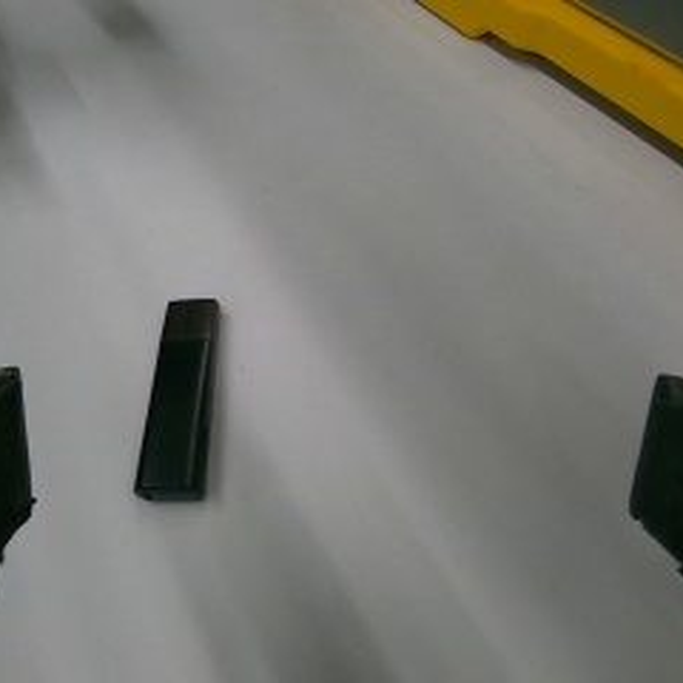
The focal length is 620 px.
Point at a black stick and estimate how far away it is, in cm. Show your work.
Position in the image: (180, 399)
Edges: (153, 397), (213, 402)
Apparent size = √((213 − 153)² + (402 − 397)²) = 60 px
Real size ≈ 1.7 cm
Depth = focal length × real size ÷ apparent size = 620 × 1.7 ÷ 60 = 17.6 cm
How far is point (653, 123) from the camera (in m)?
0.199
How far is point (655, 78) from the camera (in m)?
0.192
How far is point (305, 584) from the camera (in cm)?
14.6
